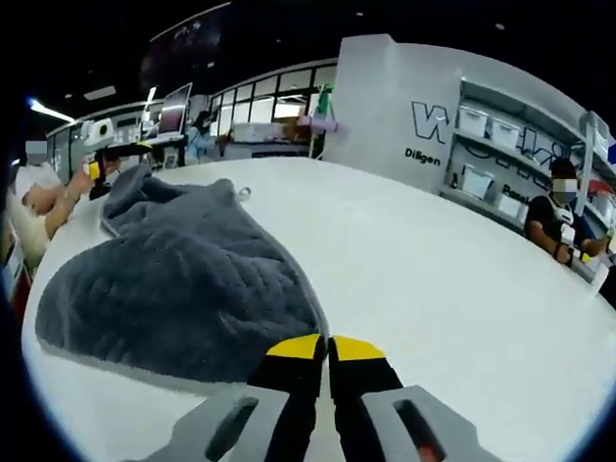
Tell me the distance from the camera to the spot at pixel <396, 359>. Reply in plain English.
Looking through the camera, the spot at pixel <396, 359> is about 0.12m away.
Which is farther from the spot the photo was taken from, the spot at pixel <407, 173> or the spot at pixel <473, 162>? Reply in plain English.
From the camera's viewpoint, the farther of the spot at pixel <407, 173> and the spot at pixel <473, 162> is the spot at pixel <407, 173>.
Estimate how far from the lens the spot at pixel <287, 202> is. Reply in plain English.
The depth of the spot at pixel <287, 202> is 0.39m.
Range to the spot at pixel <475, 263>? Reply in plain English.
In camera coordinates, the spot at pixel <475, 263> has a depth of 0.25m.
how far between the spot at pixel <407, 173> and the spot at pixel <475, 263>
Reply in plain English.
The segment joining the spot at pixel <407, 173> and the spot at pixel <475, 263> has a length of 2.37m.
